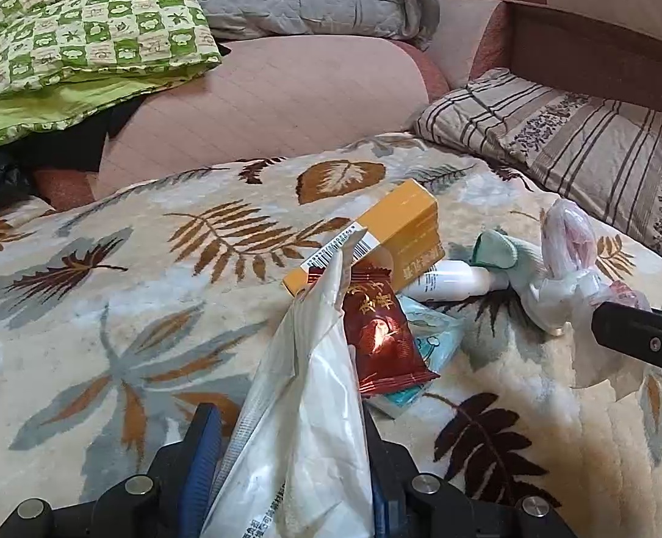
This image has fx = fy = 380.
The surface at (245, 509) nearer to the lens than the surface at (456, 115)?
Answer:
yep
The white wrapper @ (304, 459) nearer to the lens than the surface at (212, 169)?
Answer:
yep
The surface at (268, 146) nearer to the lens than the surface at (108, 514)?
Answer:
nope
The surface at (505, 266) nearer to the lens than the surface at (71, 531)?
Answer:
nope
